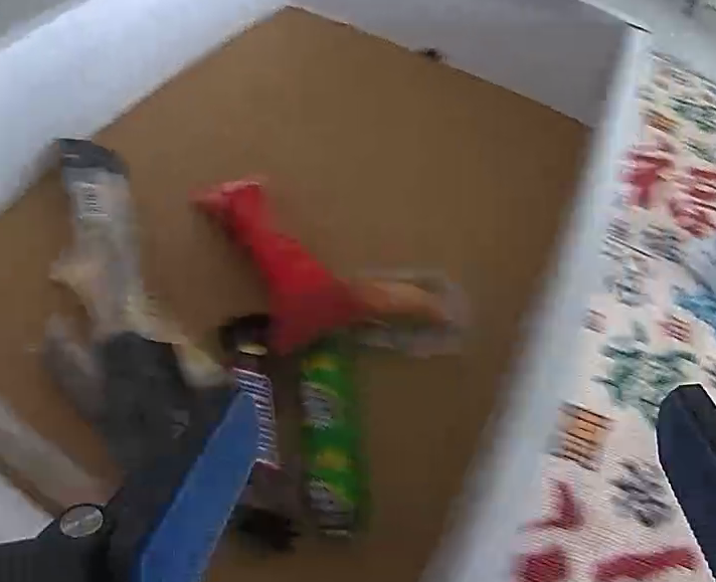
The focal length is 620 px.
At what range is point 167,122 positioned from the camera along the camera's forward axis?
14.82 inches

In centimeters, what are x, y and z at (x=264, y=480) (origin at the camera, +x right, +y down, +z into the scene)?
(-3.8, 7.5, 23.5)

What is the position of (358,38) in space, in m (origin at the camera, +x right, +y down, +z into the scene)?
(-0.004, -0.206, 0.479)

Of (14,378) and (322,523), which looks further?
(14,378)

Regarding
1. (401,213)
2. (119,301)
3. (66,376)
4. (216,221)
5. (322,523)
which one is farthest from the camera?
(401,213)

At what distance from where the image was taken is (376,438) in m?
0.266

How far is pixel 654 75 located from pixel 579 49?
204mm

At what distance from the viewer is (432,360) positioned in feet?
0.975

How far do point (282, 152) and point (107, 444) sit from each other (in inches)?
8.32

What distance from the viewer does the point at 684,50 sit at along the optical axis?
185.1 cm

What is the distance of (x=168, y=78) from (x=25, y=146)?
13.0cm

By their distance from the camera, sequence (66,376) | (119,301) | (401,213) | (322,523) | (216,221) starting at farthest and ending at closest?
1. (401,213)
2. (216,221)
3. (119,301)
4. (66,376)
5. (322,523)

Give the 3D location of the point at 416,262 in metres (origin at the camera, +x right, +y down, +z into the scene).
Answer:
(0.032, -0.015, 0.337)

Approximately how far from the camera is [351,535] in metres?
0.227

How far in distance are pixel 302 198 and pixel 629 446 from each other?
0.224 metres

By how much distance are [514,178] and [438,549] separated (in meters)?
0.252

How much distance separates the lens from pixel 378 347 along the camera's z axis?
29.5 centimetres

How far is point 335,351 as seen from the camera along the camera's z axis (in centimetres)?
26.4

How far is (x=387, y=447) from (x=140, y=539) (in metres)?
0.199

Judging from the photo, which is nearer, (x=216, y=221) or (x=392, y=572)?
(x=392, y=572)

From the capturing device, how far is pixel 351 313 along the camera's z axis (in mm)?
267

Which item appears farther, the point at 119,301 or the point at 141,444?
the point at 119,301

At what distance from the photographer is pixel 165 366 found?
0.817 feet
